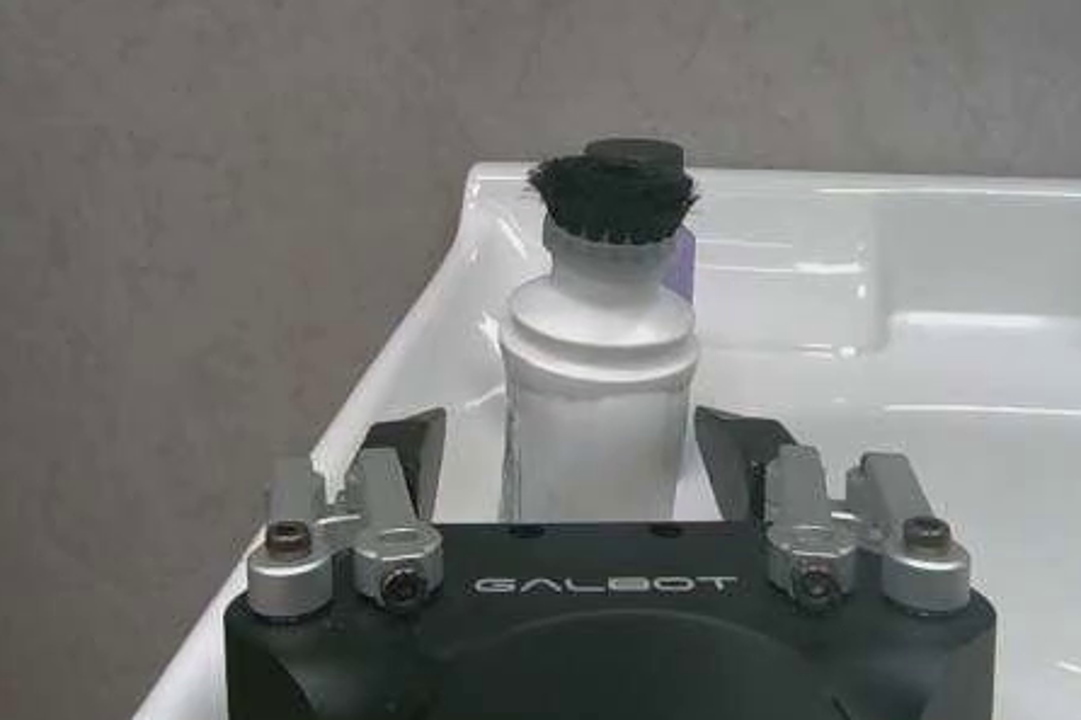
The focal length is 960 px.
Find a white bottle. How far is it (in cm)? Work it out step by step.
Pixel: (599, 343)
Opposite edges: (507, 369), (694, 369)
Size in pixels = 694 - 507 = 187 px
True size ≈ 3.6 cm
Depth = focal length × true size / size in pixels = 960 × 3.6 / 187 = 18.5 cm
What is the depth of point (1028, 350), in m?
0.461
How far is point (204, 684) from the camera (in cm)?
20.0
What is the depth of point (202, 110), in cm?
55.1
